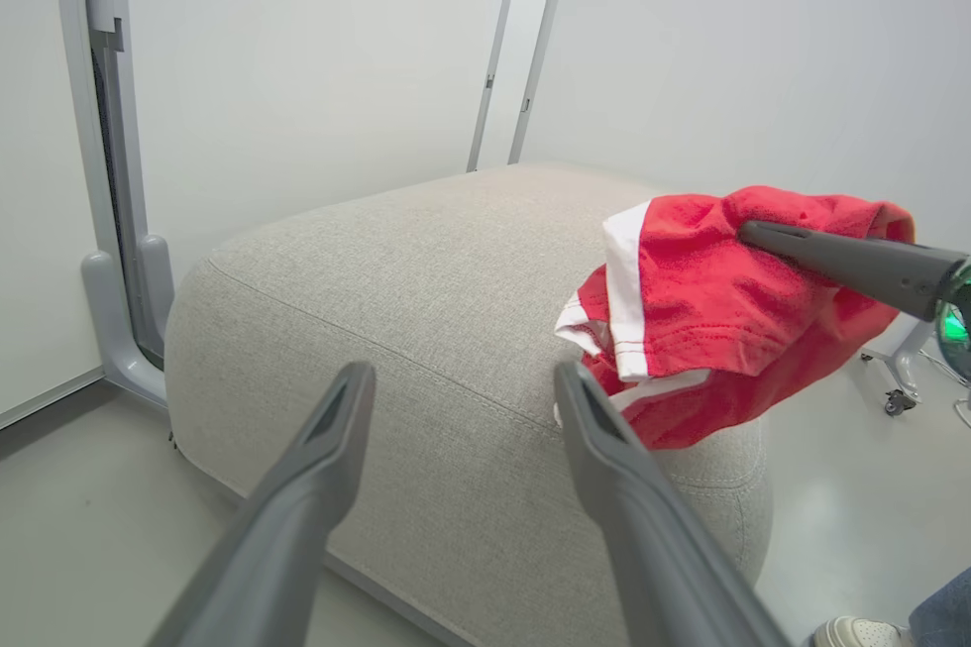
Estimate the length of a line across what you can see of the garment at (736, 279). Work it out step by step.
Actual size ≈ 10.4 cm
Edges: (686, 194), (802, 389)
Size in the image = √((802 − 686)² + (389 − 194)²) = 227 px
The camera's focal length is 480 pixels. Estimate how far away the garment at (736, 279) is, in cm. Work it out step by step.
Distance = focal length × actual size / size in the image = 480 × 10.4 / 227 = 22.0 cm
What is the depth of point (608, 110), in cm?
131.4
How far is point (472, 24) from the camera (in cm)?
120.2
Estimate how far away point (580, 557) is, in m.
0.323
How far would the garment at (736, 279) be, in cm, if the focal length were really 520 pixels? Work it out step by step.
Distance = focal length × actual size / size in the image = 520 × 10.4 / 227 = 23.8 cm
